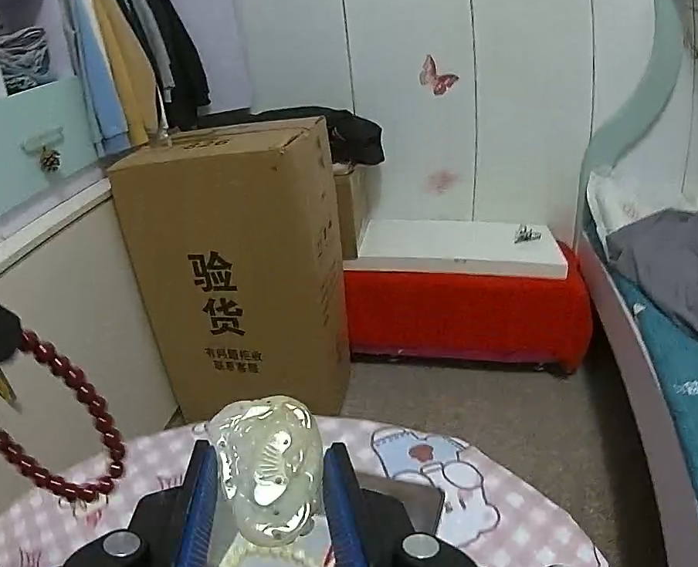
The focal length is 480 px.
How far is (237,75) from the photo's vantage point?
4.616ft

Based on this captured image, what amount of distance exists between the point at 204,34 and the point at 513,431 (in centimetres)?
152.3

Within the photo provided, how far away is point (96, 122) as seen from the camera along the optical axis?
3.328 ft

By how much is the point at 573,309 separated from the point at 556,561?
1163 millimetres

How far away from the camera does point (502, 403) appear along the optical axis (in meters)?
1.382

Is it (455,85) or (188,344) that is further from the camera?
(455,85)

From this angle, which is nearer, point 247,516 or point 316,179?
point 247,516

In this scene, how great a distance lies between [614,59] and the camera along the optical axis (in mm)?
1233

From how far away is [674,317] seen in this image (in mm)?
957

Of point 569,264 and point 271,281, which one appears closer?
point 271,281

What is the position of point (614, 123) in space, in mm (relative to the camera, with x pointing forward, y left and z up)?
(1319, -877, 534)

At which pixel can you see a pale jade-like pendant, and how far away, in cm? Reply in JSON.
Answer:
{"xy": [269, 468], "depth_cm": 12.1}

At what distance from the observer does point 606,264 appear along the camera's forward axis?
126.4cm

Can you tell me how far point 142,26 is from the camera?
3.620 ft

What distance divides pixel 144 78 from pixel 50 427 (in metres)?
0.895

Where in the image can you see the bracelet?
(83, 421)

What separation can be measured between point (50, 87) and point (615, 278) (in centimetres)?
150.7

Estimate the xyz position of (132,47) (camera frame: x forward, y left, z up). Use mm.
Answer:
(1037, 526, 633)

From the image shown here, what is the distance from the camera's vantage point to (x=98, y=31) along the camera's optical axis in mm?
944

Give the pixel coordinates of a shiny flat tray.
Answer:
(407, 499)
